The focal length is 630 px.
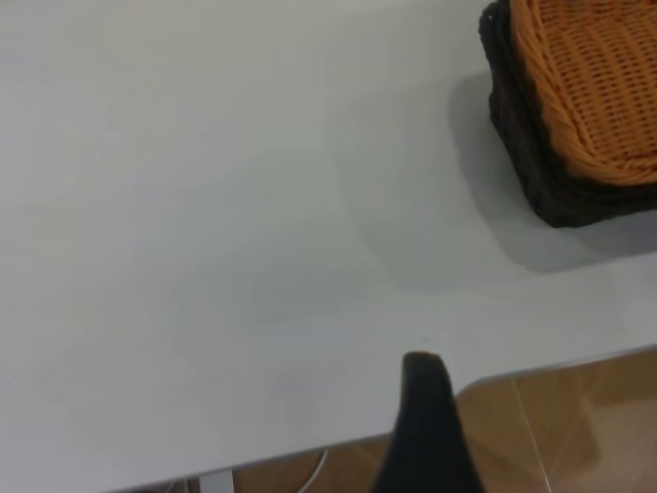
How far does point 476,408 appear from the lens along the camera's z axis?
1225mm

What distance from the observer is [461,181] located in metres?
0.549

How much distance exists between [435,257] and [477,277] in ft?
0.124

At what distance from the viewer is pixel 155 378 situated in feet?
1.585

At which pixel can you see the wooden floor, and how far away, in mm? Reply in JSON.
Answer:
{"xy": [575, 430], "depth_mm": 1210}

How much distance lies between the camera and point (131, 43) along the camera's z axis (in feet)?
2.018

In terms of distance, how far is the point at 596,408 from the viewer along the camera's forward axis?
122.8cm

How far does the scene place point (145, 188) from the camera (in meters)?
0.550

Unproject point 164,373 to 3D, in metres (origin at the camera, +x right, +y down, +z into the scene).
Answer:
(-0.131, 0.092, 0.484)

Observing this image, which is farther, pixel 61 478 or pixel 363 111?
pixel 363 111

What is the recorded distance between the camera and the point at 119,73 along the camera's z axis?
0.600m

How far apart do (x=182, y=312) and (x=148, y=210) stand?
0.100 metres

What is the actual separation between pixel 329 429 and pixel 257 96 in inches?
12.25

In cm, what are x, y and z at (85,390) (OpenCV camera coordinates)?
(-18.9, 10.4, 48.0)

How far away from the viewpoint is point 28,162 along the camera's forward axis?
56.2 centimetres

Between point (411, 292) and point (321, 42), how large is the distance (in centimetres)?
26.9
